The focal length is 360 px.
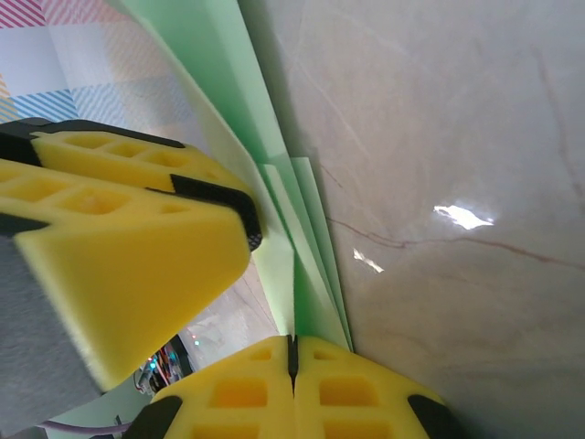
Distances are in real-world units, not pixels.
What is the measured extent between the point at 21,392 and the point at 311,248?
0.064 m

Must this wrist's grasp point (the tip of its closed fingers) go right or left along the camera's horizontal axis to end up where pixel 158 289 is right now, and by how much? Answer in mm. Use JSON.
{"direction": "left", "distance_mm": 27}

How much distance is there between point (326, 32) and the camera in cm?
5.6

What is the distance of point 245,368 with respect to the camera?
7.3cm

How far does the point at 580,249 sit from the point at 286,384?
5.1cm

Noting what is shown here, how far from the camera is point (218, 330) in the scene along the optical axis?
19.9 centimetres

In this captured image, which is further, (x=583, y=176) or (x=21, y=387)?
(x=21, y=387)

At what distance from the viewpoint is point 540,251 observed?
4.0cm

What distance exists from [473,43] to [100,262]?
0.063 meters

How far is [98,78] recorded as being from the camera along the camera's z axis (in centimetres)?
26.2

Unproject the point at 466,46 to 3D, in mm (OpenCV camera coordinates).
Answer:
(20, -19, 39)

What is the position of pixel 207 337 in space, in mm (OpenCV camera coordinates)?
(-55, 79, 243)

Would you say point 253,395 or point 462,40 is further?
point 253,395

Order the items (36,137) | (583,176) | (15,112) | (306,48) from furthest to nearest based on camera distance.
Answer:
(15,112) > (36,137) > (306,48) > (583,176)

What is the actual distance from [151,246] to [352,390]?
0.048m

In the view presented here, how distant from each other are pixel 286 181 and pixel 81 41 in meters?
0.280

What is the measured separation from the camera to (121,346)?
67mm

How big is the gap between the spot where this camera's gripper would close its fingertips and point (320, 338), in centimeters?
1.0

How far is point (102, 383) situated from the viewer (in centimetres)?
6.8

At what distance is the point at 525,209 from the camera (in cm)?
4.0

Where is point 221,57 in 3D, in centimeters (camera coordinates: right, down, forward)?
(-1.5, -3.7, 8.1)

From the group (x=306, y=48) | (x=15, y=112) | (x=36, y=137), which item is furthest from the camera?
(x=15, y=112)

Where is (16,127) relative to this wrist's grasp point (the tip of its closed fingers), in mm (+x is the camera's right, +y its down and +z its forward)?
(-77, -61, 7)

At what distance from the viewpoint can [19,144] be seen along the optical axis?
0.094m

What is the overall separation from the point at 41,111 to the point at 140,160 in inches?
22.45

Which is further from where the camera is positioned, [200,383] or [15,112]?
[15,112]

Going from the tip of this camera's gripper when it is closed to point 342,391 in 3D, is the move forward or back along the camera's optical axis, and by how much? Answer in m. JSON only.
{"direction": "back", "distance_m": 0.022}
